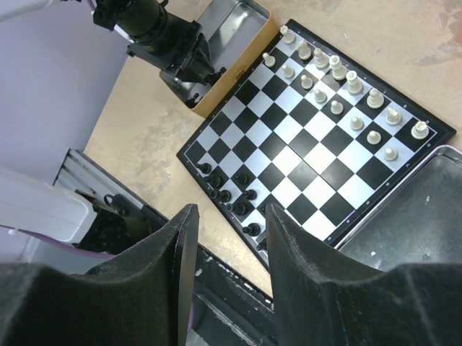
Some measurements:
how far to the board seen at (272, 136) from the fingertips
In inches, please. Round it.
13

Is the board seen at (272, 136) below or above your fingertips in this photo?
above

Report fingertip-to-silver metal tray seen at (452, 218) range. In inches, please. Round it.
13

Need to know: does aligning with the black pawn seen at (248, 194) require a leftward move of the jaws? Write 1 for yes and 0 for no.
0

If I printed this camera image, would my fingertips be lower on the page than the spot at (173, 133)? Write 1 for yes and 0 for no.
1

